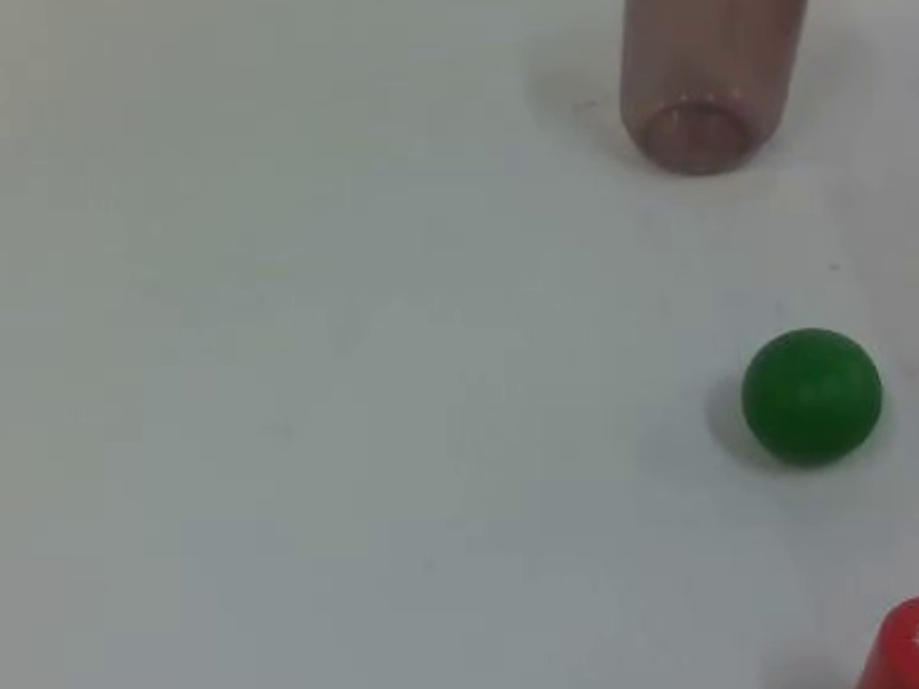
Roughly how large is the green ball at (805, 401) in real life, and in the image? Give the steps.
Physical span ≈ 4.4 cm
Endpoints: (762, 444), (860, 347)
Span in pixels = √((860 − 762)² + (444 − 347)²) = 138 px
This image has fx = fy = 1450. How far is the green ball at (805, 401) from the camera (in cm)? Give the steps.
Distance from the camera = focal length × physical span ÷ span in pixels = 1450 × 4.4 ÷ 138 = 46.2 cm
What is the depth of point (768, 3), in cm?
52.3
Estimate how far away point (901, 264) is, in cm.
54.8
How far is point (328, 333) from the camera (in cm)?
54.8
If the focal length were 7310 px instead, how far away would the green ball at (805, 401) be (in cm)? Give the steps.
Distance from the camera = focal length × physical span ÷ span in pixels = 7310 × 4.4 ÷ 138 = 233.1 cm
